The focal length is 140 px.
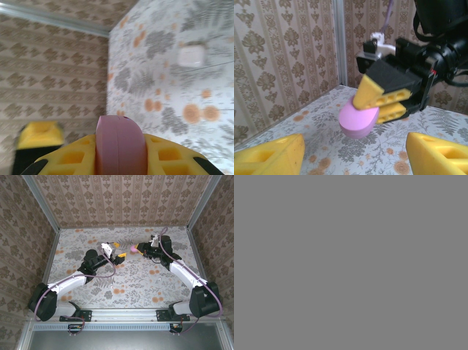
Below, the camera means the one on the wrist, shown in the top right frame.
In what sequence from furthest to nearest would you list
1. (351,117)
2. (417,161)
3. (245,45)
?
(245,45), (351,117), (417,161)

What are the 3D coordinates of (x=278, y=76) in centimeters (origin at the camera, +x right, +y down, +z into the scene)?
(-28.5, -4.1, 54.4)

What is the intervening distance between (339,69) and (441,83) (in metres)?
0.525

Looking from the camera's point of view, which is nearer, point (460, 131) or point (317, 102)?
point (460, 131)

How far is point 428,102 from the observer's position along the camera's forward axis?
2.197 feet

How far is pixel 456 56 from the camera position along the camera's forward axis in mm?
193

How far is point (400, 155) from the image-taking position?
39.6cm

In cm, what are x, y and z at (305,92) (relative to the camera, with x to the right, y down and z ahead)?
(-22.3, 2.1, 67.7)

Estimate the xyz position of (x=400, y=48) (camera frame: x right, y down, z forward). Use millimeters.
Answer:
(61, -49, 179)

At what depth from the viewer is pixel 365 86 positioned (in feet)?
0.529

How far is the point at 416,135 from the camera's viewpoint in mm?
79

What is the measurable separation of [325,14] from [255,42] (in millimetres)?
359

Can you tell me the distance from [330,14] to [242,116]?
58.4 cm

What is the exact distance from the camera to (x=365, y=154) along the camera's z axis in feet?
1.321

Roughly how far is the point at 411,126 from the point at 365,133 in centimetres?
40.1

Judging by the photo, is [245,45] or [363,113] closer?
[363,113]

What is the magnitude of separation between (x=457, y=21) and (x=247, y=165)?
0.251 m

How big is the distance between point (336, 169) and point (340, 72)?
579 mm

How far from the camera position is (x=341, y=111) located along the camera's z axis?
174mm

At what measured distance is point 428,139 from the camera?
7.5 cm

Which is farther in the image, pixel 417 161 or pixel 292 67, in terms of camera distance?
pixel 292 67

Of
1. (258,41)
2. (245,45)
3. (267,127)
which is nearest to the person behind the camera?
(245,45)

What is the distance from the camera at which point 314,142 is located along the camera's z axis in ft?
1.475
